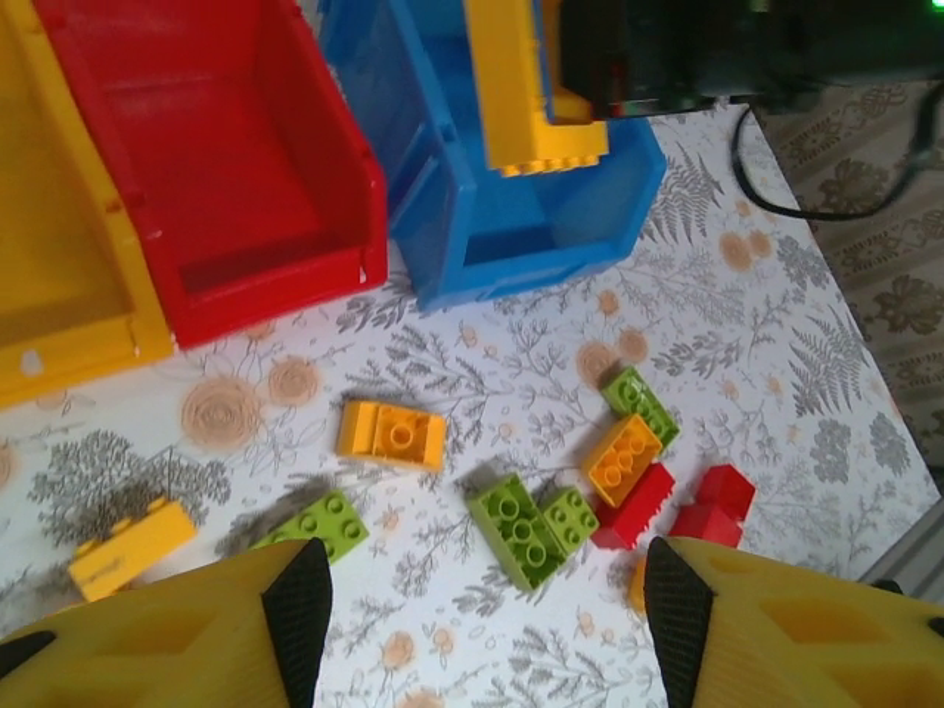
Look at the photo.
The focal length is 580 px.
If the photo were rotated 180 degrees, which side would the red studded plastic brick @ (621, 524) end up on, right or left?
Left
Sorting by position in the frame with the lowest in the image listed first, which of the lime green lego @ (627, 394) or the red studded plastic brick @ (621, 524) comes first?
The red studded plastic brick
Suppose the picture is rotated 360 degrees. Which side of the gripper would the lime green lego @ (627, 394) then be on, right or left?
Right
